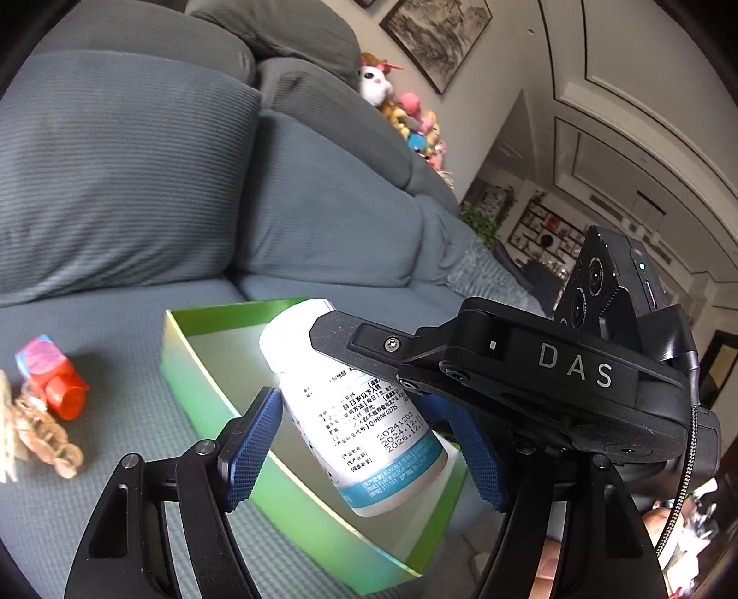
hey which is further back, the spot at (575, 207) or the spot at (395, 82)
The spot at (575, 207)
Estimate the camera's range to the spot at (419, 112).
About 1020mm
Do you have the white bottle in sight?
Yes
Locate the green box with one point.
(202, 382)
